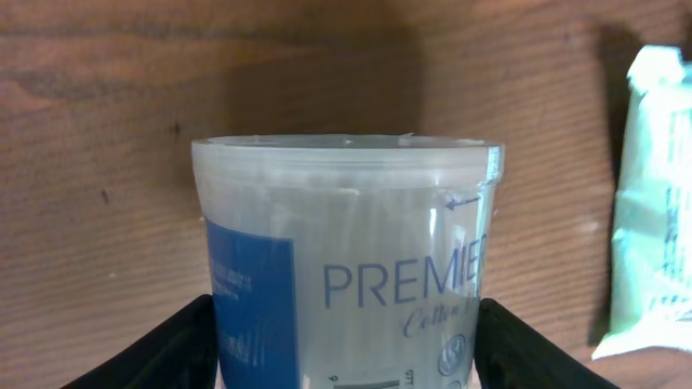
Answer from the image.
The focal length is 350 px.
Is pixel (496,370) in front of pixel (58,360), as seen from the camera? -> yes
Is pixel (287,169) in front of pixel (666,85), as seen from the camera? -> yes
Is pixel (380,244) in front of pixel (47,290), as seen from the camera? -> yes
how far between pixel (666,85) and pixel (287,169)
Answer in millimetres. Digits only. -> 162
